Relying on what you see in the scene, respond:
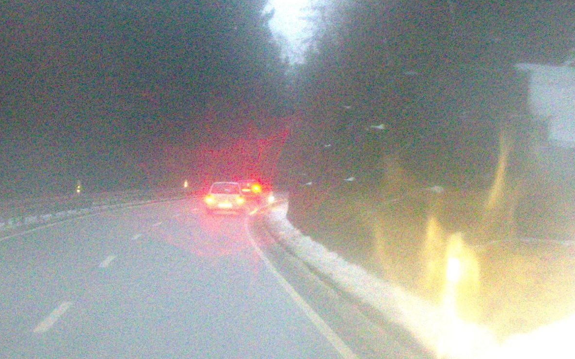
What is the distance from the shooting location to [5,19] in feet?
191

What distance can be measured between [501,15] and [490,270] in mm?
27031

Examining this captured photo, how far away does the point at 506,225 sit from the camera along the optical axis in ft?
57.1

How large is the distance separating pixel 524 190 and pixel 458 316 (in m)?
2.52

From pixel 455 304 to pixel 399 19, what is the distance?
39471 millimetres

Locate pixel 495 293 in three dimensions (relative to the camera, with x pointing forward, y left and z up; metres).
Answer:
(14.74, -1.84, -1.00)

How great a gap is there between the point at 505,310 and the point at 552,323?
0.75 m

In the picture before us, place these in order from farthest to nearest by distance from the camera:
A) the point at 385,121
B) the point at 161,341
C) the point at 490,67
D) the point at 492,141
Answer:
1. the point at 385,121
2. the point at 490,67
3. the point at 492,141
4. the point at 161,341

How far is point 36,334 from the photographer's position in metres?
16.2

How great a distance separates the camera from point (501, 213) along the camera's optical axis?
1767 centimetres

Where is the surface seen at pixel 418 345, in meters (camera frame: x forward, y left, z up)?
(15.47, -1.21, -1.53)

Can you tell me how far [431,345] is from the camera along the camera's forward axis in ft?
48.9

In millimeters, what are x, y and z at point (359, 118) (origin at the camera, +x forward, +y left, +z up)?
(43050, -1862, 1571)

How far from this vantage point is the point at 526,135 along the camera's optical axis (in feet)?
65.5

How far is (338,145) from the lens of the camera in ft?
145

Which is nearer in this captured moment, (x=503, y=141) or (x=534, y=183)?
(x=534, y=183)

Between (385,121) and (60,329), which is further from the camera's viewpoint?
(385,121)

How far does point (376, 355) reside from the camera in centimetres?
1506

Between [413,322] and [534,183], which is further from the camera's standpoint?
[413,322]

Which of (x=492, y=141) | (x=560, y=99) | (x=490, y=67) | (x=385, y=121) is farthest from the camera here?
(x=385, y=121)

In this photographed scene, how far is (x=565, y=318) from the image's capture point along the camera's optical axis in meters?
13.9

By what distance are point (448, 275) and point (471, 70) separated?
8.68 metres

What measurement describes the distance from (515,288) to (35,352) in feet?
14.0
